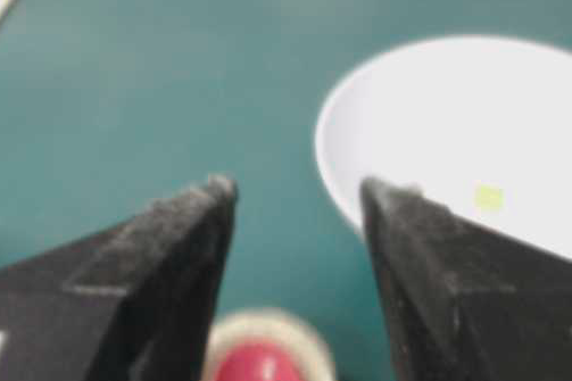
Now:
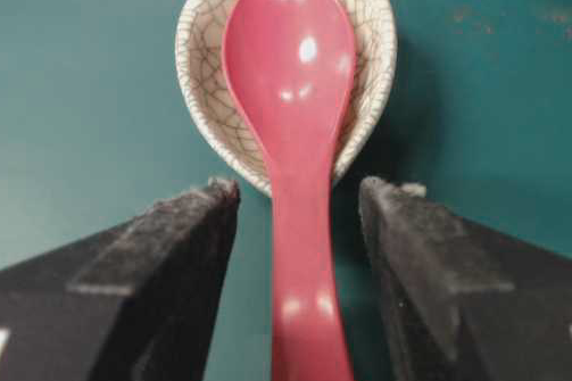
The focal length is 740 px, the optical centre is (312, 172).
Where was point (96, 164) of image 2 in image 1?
out of view
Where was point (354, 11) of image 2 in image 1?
[306, 378]
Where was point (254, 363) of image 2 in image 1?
out of view
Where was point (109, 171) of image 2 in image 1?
out of view
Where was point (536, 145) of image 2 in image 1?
out of view
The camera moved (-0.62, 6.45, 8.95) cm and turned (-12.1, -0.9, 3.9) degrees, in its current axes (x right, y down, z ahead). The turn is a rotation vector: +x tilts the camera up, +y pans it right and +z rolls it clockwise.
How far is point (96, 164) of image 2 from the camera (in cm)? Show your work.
In image 1: out of view, so can't triangulate
Estimated depth ≈ 22.0 cm
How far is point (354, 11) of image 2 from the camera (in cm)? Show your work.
In image 1: (306, 378)
Lens distortion: small
With the camera's turn undone = (306, 378) rotated by (12.1, 0.9, -3.9) degrees = (326, 216)
Disparity in y = 216 - 11 = 205 px
Pixels from centre = 216 - 172 = 44 px
Depth = (focal length * move down - pixels from centre * move ahead) / disparity = (740 * 6.45 - 44 * 8.95) / 205 = (4773 - 393.8) / 205 = 4379.2 / 205 = 21.4 cm
